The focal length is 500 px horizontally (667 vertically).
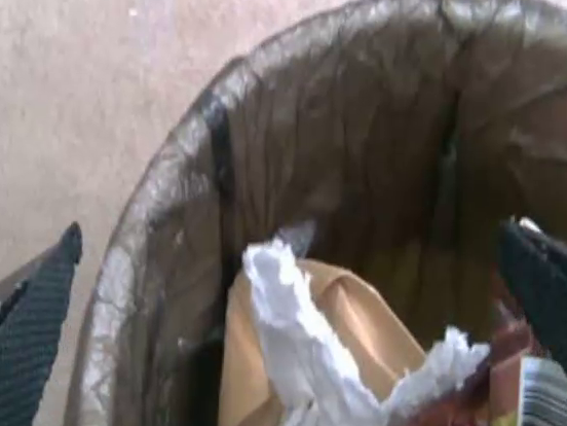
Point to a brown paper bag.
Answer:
(357, 315)

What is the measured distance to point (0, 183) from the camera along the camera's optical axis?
0.47 m

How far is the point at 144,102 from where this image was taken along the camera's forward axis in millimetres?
520

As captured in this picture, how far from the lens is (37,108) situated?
1.669 feet

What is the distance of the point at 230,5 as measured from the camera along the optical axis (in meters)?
0.58

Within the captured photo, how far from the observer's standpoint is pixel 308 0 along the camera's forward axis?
59.0 centimetres

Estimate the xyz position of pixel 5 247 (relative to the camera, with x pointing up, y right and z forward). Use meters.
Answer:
(-0.024, -0.260, 0.448)

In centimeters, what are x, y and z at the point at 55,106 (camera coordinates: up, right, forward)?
(8.4, -24.0, 51.1)

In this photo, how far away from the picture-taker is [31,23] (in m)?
0.55

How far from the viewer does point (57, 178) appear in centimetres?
47.9

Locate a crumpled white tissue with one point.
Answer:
(310, 375)

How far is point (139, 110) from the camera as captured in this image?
51.6 cm

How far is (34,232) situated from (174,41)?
0.22m
